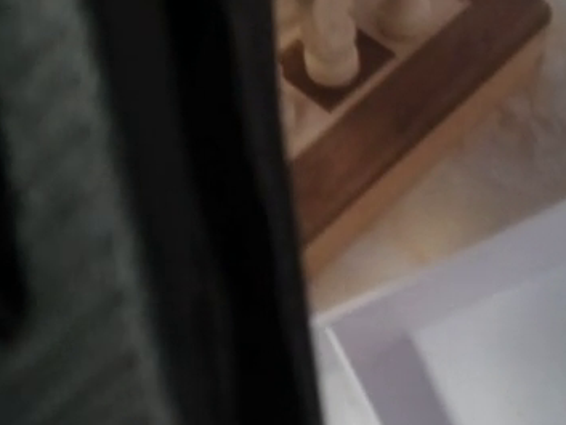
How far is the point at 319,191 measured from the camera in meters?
0.238

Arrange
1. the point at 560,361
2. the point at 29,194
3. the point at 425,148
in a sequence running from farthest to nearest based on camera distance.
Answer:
the point at 425,148, the point at 560,361, the point at 29,194

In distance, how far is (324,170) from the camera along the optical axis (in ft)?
0.792

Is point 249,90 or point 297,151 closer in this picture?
point 249,90

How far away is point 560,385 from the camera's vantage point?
0.225 metres

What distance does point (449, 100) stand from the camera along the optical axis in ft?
0.816

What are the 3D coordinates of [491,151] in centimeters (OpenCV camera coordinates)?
(6.8, -2.0, 26.5)

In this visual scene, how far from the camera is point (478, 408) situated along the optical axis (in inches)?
8.85

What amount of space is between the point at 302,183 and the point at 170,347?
191 mm

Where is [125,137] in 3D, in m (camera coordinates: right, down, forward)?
(-0.010, -0.005, 0.052)

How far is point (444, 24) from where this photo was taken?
0.261 meters

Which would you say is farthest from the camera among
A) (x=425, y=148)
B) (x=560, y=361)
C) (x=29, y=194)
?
(x=425, y=148)

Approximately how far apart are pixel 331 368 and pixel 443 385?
33 mm

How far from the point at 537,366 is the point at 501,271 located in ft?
0.097

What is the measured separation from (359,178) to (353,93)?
0.100 ft

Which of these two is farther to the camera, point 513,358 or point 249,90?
point 513,358

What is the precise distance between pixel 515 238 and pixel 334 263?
6.2 cm

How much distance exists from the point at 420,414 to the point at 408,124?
8.6 centimetres

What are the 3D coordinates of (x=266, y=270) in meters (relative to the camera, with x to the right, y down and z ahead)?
(-0.001, 0.005, 0.066)

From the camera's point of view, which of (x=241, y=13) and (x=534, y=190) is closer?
(x=241, y=13)

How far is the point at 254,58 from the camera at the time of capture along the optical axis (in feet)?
0.247

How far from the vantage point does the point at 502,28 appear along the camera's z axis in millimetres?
258

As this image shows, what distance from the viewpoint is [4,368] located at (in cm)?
5.4
